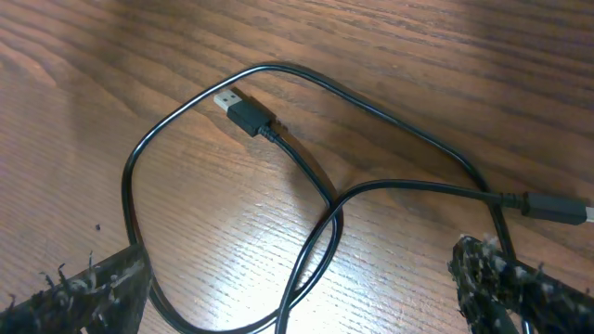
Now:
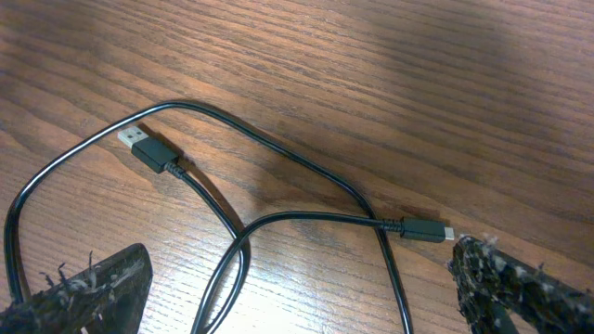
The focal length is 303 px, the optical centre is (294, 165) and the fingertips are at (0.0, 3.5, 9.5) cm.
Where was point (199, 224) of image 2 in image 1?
[291, 189]
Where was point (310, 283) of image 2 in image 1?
[408, 257]
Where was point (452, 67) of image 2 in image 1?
out of view
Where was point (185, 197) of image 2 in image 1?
[277, 161]
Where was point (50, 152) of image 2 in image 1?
[154, 117]
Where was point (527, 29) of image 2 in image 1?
out of view
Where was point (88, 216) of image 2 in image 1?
[187, 177]
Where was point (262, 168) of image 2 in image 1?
[357, 133]
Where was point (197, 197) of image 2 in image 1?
[289, 161]
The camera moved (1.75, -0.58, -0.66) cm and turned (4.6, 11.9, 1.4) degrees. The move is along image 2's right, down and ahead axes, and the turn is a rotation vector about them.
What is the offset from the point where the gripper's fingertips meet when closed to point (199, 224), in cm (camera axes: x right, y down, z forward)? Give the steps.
Same point in image 1: (291, 189)
Lens distortion: small
Corrected for the turn = (291, 189) rotated by (-4.6, -11.9, -1.4) degrees = (228, 216)
Shift in x = 228 - 199 = 29 px
Pixels from centre = 228 - 294 = -66 px
Depth = (focal length * move right - pixels from centre * move ahead) / shift = (303 * 1.75 - (-66) * (-0.66)) / 29 = (530.25 - 43.56) / 29 = 486.69 / 29 = 16.8 cm
Right of the camera = (x - centre x) * depth / focal length = (199 - 294) * 16.8 / 303 = -5.3 cm
Down from the camera = (y - centre y) * depth / focal length = (224 - 165) * 16.8 / 303 = 3.3 cm
Offset = (right, down, depth) - fingertips = (-5.3, 3.3, 16.8) - (0.0, 3.5, 9.5) = (-5.3, -0.2, 7.3) cm
Between the fingers? no
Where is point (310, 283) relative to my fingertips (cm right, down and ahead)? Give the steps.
Same point in image 1: (408, 257)
Lens distortion: small
Corrected for the turn = (408, 257) rotated by (-4.6, -11.9, -1.4) degrees = (345, 276)
Shift in x = 345 - 310 = 35 px
Pixels from centre = 345 - 294 = 51 px
Depth = (focal length * move right - pixels from centre * move ahead) / shift = (303 * 1.75 - 51 * (-0.66)) / 35 = (530.25 - (-33.66)) / 35 = 563.91 / 35 = 16.1 cm
Right of the camera = (x - centre x) * depth / focal length = (310 - 294) * 16.1 / 303 = 0.9 cm
Down from the camera = (y - centre y) * depth / focal length = (283 - 165) * 16.1 / 303 = 6.3 cm
Offset = (right, down, depth) - fingertips = (0.9, 6.3, 16.1) - (0.0, 3.5, 9.5) = (0.9, 2.8, 6.6) cm
Between the fingers? no
